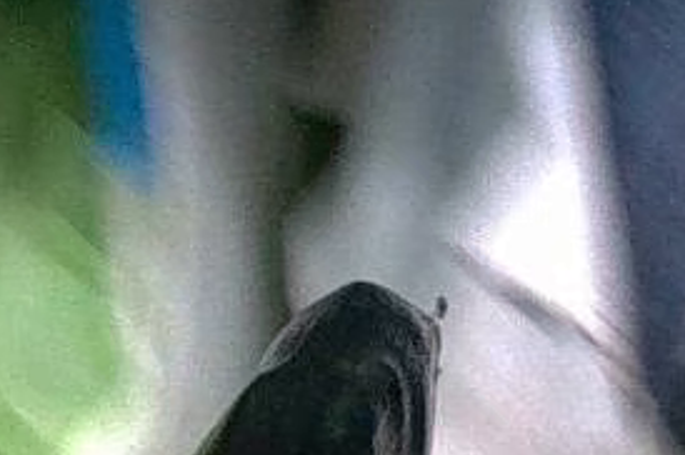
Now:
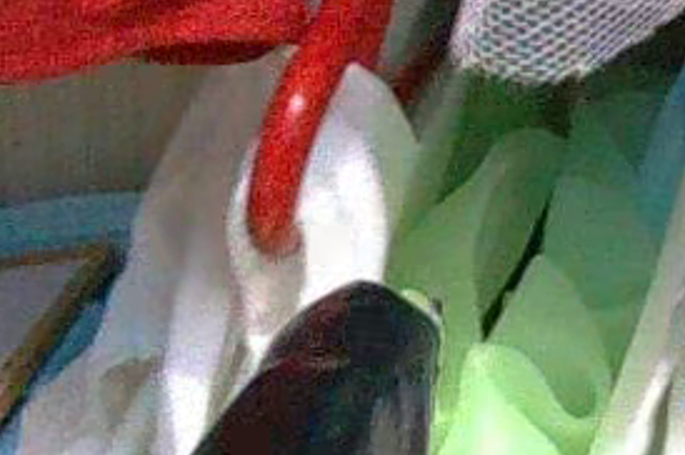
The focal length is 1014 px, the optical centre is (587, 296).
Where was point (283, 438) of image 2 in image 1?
on the gripper
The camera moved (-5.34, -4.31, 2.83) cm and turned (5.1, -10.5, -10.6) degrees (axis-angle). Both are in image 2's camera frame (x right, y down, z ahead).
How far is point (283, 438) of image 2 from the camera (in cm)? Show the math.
Match in image 1: it moves with the camera, so can't triangulate
Depth by eye: about 7.0 cm
